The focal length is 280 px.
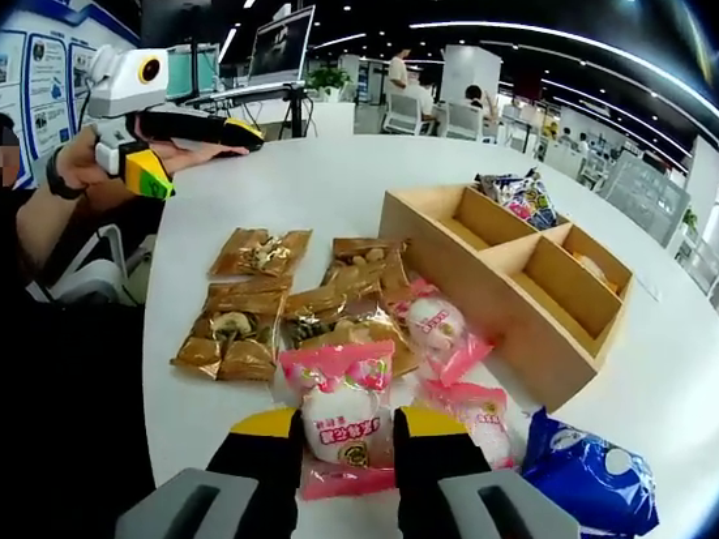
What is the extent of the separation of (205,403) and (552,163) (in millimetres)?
5541

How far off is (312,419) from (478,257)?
12.8cm

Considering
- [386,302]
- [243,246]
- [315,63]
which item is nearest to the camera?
[386,302]

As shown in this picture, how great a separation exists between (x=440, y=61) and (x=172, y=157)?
5.61 meters

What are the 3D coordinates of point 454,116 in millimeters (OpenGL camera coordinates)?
(1109, 1773, -2691)

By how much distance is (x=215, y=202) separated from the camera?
0.973 ft

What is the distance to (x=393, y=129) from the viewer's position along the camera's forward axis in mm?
2868

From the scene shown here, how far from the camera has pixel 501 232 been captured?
237mm

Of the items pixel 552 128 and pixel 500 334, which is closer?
pixel 500 334

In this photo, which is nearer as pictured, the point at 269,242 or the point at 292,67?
the point at 269,242

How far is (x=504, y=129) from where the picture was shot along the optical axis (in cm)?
280.7

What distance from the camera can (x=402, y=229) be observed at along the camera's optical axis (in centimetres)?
21.5

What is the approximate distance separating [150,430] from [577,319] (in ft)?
1.01

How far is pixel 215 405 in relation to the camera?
114 millimetres

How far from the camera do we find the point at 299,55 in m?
0.55

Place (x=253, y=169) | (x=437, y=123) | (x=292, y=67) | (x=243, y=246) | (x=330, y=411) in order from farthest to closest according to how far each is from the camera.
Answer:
(x=437, y=123) → (x=292, y=67) → (x=253, y=169) → (x=243, y=246) → (x=330, y=411)

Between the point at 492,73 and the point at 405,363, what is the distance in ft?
18.36

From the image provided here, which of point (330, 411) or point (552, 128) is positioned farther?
point (552, 128)

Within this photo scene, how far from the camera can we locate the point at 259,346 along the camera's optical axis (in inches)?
5.27

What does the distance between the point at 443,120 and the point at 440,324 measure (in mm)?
3408

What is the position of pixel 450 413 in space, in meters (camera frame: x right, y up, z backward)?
(0.045, -0.069, -0.115)

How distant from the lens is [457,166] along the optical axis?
506 millimetres

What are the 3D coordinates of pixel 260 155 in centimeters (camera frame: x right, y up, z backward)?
(-18.4, 21.7, -46.3)
